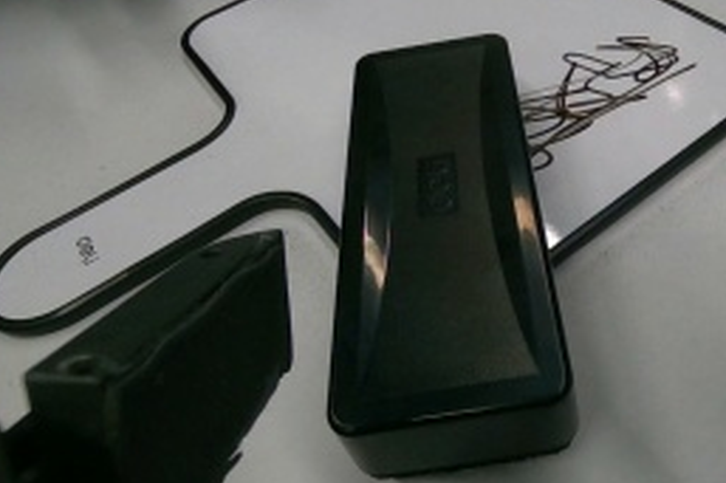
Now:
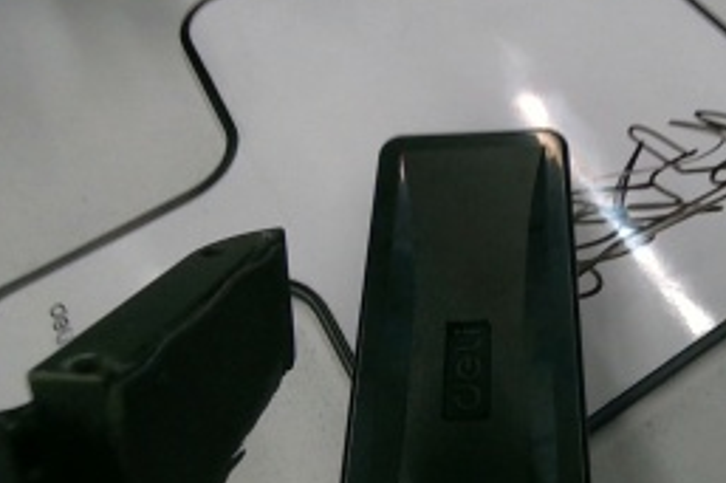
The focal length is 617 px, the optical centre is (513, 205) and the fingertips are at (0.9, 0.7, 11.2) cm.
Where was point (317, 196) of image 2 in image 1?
[305, 133]
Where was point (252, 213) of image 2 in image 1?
[249, 152]
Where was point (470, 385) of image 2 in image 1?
[440, 193]
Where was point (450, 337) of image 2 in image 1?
[422, 167]
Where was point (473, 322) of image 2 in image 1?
[440, 155]
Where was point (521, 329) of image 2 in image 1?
[480, 153]
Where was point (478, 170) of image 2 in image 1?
[435, 64]
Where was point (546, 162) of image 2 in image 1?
[490, 51]
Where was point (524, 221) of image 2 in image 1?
[475, 89]
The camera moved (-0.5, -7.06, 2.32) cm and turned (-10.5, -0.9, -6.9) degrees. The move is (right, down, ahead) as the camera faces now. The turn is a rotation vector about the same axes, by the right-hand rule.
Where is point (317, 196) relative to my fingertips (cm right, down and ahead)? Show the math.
Same point in image 1: (305, 133)
Lens distortion: small
Corrected for the turn = (305, 133) rotated by (10.5, 0.9, 6.9) degrees = (325, -10)
Disparity in y = -10 - 196 = -206 px
Pixels from centre = -10 - 205 = -215 px
Depth = (focal length * move down - pixels from centre * move ahead) / disparity = (617 * (-7.06) - (-215) * 2.32) / (-206) = (-4356.02 - (-498.8)) / (-206) = -3857.22 / (-206) = 18.7 cm
Right of the camera = (x - centre x) * depth / focal length = (317 - 513) * 18.7 / 617 = -5.9 cm
Down from the camera = (y - centre y) * depth / focal length = (196 - 205) * 18.7 / 617 = -0.3 cm
Offset = (right, down, depth) - fingertips = (-5.9, -0.3, 18.7) - (0.9, 0.7, 11.2) = (-6.8, -1.0, 7.5) cm
Would closing now pinch that exact spot? no
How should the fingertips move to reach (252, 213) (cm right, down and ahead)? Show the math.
Same point in image 1: (249, 152)
Lens distortion: small
Corrected for the turn = (249, 152) rotated by (10.5, 0.9, 6.9) degrees = (266, 4)
Disparity in y = 4 - 213 = -209 px
Pixels from centre = 4 - 205 = -201 px
Depth = (focal length * move down - pixels from centre * move ahead) / disparity = (617 * (-7.06) - (-201) * 2.32) / (-209) = (-4356.02 - (-466.32)) / (-209) = -3889.7 / (-209) = 18.6 cm
Right of the camera = (x - centre x) * depth / focal length = (252 - 513) * 18.6 / 617 = -7.9 cm
Down from the camera = (y - centre y) * depth / focal length = (213 - 205) * 18.6 / 617 = 0.2 cm
Offset = (right, down, depth) - fingertips = (-7.9, 0.2, 18.6) - (0.9, 0.7, 11.2) = (-8.8, -0.5, 7.4) cm
Would closing now pinch that exact spot? no
